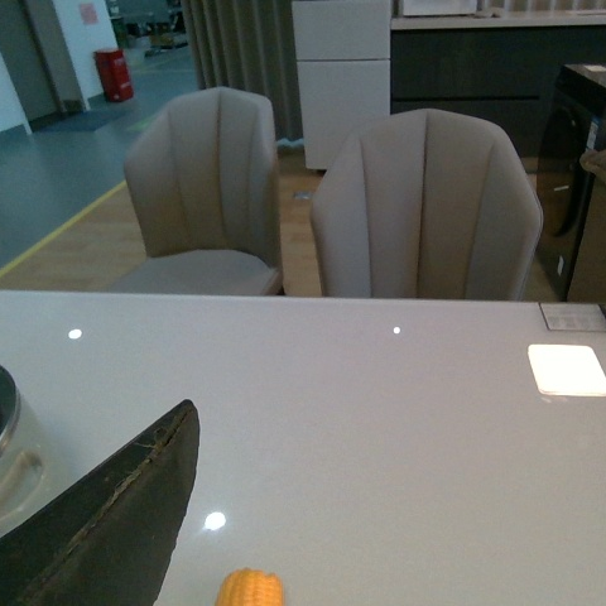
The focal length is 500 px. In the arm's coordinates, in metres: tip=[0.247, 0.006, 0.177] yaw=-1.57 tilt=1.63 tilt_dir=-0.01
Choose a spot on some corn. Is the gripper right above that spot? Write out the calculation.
Corn: pixel (246, 587)
Where the gripper would land: below the picture
Offset right in the picture: about -0.104 m
Offset up in the picture: about 0.161 m
Picture right, in the arm's axes = (cos(yaw), sin(yaw)) = (cos(-1.57), sin(-1.57)) = (0.001, -1.000)
Picture up, in the arm's axes = (-sin(yaw), cos(yaw)) = (1.000, 0.001)
Move = offset right * picture right + offset up * picture up = -0.104 * (0.001, -1.000) + 0.161 * (1.000, 0.001) = (0.161, 0.104) m
New position = tip + move = (0.247, 0.006) + (0.161, 0.104) = (0.408, 0.110) m
Distance to move = sqrt(0.161^2 + 0.104^2) = 0.192 m
Lined up (within 0.02 m)? 0.192 >= 0.02, so no
